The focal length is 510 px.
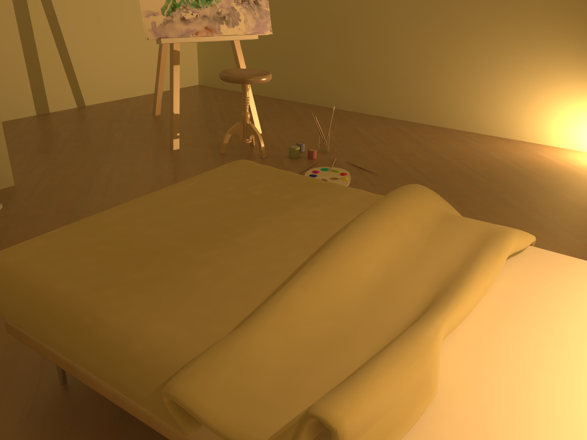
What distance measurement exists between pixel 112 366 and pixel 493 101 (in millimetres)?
3919

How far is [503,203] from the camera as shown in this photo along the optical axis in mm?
2905

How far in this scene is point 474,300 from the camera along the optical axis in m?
1.16

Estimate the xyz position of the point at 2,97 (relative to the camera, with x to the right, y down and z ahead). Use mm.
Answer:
(-2334, -980, 4070)

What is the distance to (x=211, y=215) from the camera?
5.26 feet

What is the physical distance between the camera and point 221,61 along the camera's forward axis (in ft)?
18.3

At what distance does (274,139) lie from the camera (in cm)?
392

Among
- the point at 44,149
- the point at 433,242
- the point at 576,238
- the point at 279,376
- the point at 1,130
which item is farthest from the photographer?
the point at 44,149

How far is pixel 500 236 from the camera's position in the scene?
146 cm

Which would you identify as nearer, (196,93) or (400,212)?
(400,212)

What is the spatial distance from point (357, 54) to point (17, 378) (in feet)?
13.1

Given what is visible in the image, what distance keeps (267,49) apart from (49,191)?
120 inches

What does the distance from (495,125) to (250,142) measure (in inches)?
82.2

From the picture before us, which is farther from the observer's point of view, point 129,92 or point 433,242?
point 129,92

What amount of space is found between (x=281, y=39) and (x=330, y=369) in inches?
180

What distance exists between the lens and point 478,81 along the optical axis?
417 centimetres

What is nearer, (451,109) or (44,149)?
(44,149)

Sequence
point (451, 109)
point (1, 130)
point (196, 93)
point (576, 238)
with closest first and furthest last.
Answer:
point (576, 238)
point (1, 130)
point (451, 109)
point (196, 93)

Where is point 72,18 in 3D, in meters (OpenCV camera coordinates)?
(-1.91, -1.74, 4.39)

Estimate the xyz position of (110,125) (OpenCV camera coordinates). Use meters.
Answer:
(-1.48, -0.76, 4.12)

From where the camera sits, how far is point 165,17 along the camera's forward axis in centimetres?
334

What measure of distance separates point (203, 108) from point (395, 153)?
201cm

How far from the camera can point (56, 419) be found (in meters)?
1.38
